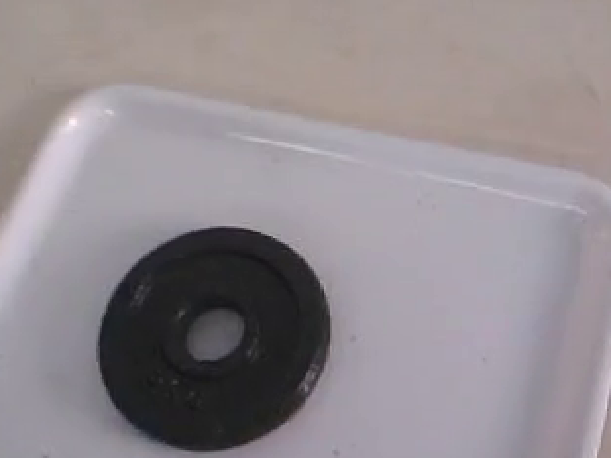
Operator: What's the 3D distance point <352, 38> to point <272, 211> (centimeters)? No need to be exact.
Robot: about 10 cm
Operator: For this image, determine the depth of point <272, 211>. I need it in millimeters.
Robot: about 414 mm
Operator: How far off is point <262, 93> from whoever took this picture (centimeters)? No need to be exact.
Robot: about 45 cm
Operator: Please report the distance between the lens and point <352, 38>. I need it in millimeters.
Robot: about 455 mm
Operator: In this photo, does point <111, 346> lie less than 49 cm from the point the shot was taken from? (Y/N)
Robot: Y
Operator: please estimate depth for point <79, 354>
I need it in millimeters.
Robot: about 396 mm
